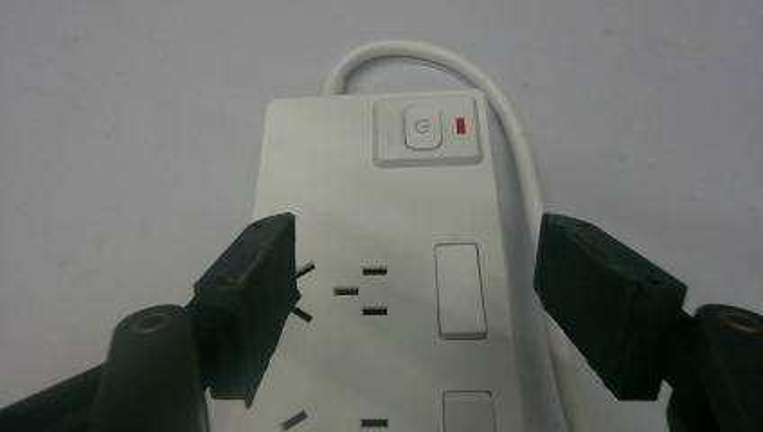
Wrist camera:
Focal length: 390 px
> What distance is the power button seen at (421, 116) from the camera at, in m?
Around 0.144 meters.
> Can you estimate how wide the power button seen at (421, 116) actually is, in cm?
Around 1.2 centimeters.
